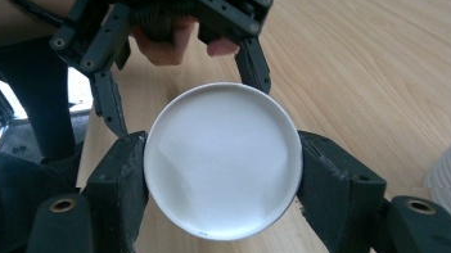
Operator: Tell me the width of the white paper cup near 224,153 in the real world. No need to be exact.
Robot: About 51mm.
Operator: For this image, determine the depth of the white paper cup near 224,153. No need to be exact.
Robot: About 93mm.
